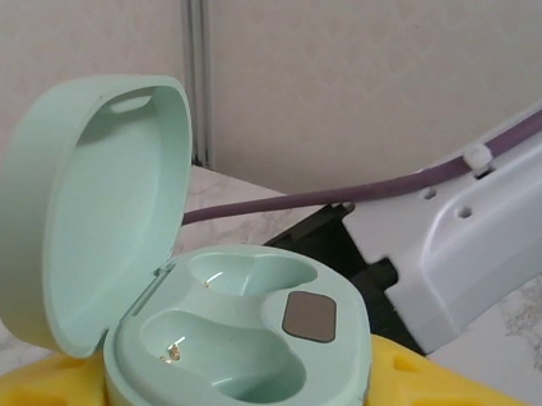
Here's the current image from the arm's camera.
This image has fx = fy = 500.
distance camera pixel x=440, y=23 68.2 centimeters
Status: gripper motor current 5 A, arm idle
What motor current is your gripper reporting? 5 A
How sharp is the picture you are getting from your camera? It is a bit soft and grainy, but the main shapes are still clear.
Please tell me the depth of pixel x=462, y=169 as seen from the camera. 20.7 centimeters
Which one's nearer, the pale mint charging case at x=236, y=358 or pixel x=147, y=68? the pale mint charging case at x=236, y=358
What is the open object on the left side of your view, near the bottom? A mint green earbud charging case
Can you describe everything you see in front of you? An open, empty mint green earbud case sits at the front, between yellow gripper fingers at the bottom edge. Behind it, a white and black mechanical part with a purple cable comes in from the right. The background is a pale patterned wall and a light marble-look surface.
